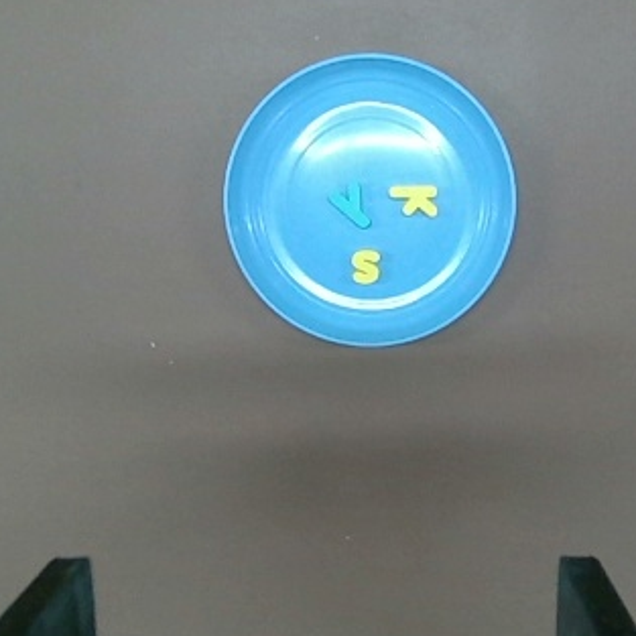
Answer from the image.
Operator: Looking at this photo, what's the depth of the blue plate near (370,200) (millimeters)?
Robot: 549 mm
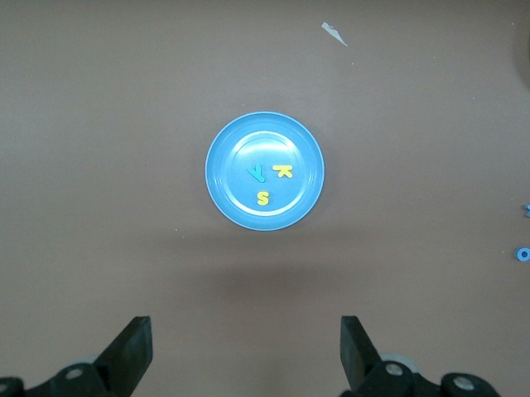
Operator: Looking at this photo, what's the depth of the blue plate near (294,141) (millimeters)?
Robot: 541 mm
